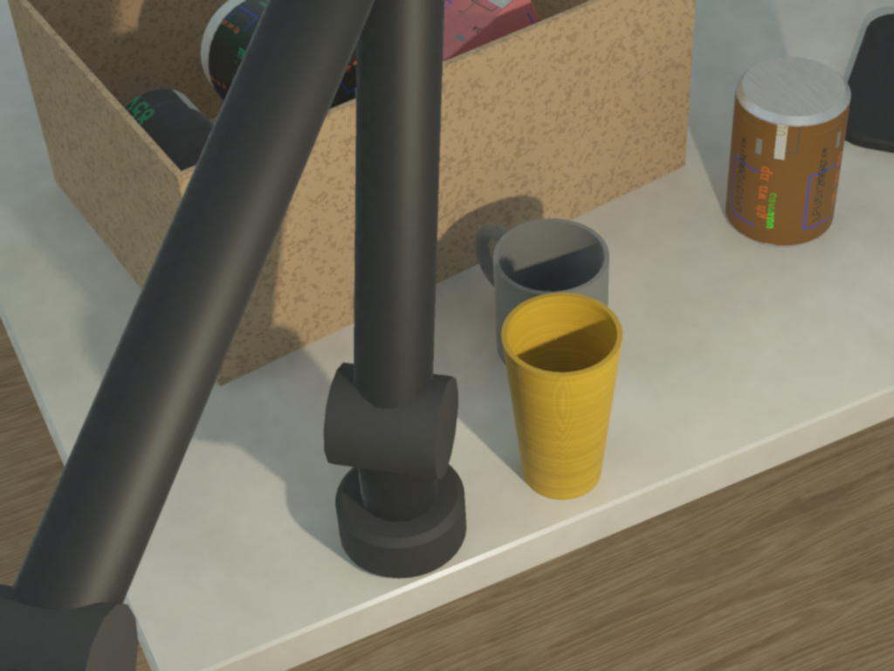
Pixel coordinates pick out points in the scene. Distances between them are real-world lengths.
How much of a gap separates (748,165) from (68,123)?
0.454 metres

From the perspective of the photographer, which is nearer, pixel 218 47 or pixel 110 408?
pixel 110 408

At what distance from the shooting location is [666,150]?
1200 mm

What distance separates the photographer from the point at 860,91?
4.134 feet

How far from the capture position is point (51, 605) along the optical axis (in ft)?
2.182

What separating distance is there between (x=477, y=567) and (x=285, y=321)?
8.45 inches

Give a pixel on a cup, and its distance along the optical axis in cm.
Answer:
[561,400], 93.0 cm

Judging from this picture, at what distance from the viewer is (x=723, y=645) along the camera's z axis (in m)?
1.714

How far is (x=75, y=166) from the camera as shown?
1.169m

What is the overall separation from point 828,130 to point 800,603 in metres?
0.786

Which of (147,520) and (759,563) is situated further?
(759,563)

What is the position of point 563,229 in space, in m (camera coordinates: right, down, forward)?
(0.074, -0.067, 1.071)

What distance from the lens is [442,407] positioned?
0.897 meters

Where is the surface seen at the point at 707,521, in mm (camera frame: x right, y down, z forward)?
(282, 201, 1831)

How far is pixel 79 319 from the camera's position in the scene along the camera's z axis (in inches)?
44.68

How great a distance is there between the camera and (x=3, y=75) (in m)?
1.346

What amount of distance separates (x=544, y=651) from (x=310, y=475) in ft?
2.481

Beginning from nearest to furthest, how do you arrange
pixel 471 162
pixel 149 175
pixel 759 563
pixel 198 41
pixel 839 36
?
pixel 149 175
pixel 471 162
pixel 198 41
pixel 839 36
pixel 759 563
